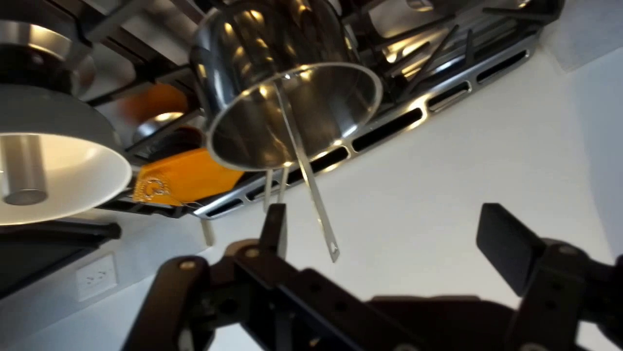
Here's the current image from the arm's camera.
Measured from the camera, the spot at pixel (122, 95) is 14.6 inches away.
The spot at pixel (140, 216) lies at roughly 30.2 inches from the camera.
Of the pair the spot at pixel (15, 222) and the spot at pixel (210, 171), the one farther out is the spot at pixel (210, 171).
